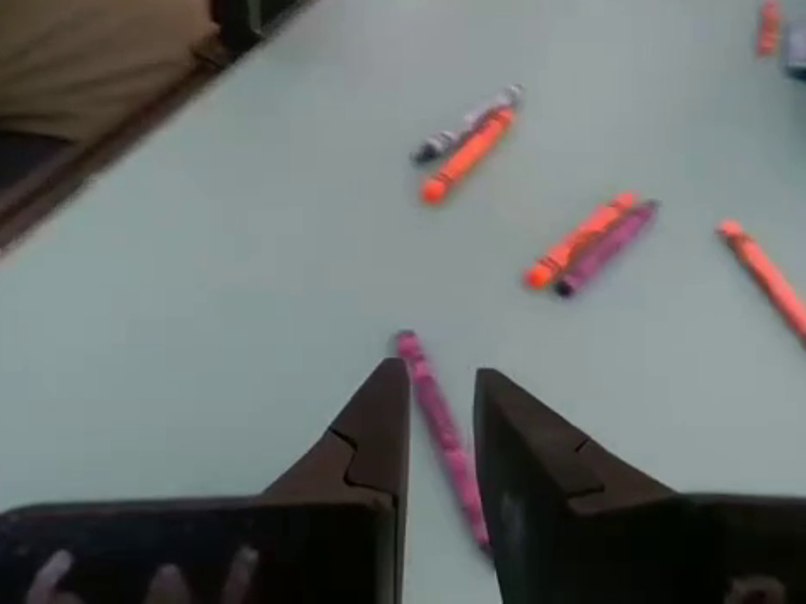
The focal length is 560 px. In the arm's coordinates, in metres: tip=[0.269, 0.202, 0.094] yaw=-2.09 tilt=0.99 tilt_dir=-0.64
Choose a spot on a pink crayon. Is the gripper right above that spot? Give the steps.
Pink crayon: pixel (432, 390)
Going straight down, the gripper lands at: (383, 503)
Error right in the picture ≈ 0.017 m
Error up in the picture ≈ 0.039 m
Picture right, in the arm's axes = (cos(yaw), sin(yaw)) = (cos(-2.09), sin(-2.09)) = (-0.496, -0.868)
Picture up, in the arm's axes = (-sin(yaw), cos(yaw)) = (0.868, -0.496)
Move = error right * picture right + error up * picture up = 0.017 * (-0.496, -0.868) + 0.039 * (0.868, -0.496) = (0.025, -0.034) m
Target = tip + move = (0.269, 0.202) + (0.025, -0.034) = (0.294, 0.168) m
Length of the move = sqrt(0.025^2 + (-0.034)^2) = 0.042 m
Lined up (within 0.02 m)? 0.042 >= 0.02, so no
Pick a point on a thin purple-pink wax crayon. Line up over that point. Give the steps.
Thin purple-pink wax crayon: pixel (611, 243)
Going straight down, the gripper lands at: (383, 503)
Error right in the picture ≈ 0.108 m
Error up in the picture ≈ 0.127 m
Picture right, in the arm's axes = (cos(yaw), sin(yaw)) = (cos(-2.09), sin(-2.09)) = (-0.496, -0.868)
Picture up, in the arm's axes = (-sin(yaw), cos(yaw)) = (0.868, -0.496)
Move = error right * picture right + error up * picture up = 0.108 * (-0.496, -0.868) + 0.127 * (0.868, -0.496) = (0.057, -0.157) m
Target = tip + move = (0.269, 0.202) + (0.057, -0.157) = (0.326, 0.045) m
Length of the move = sqrt(0.057^2 + (-0.157)^2) = 0.167 m
Lined up before the move (within 0.02 m)? 0.167 >= 0.02, so no
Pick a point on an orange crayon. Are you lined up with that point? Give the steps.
Orange crayon: pixel (789, 305)
Going straight down, the gripper lands at: (383, 503)
Error right in the picture ≈ 0.201 m
Error up in the picture ≈ 0.107 m
Picture right, in the arm's axes = (cos(yaw), sin(yaw)) = (cos(-2.09), sin(-2.09)) = (-0.496, -0.868)
Picture up, in the arm's axes = (-sin(yaw), cos(yaw)) = (0.868, -0.496)
Move = error right * picture right + error up * picture up = 0.201 * (-0.496, -0.868) + 0.107 * (0.868, -0.496) = (-0.007, -0.228) m
Target = tip + move = (0.269, 0.202) + (-0.007, -0.228) = (0.262, -0.026) m
Length of the move = sqrt((-0.007)^2 + (-0.228)^2) = 0.228 m
Lined up (within 0.02 m)? 0.228 >= 0.02, so no
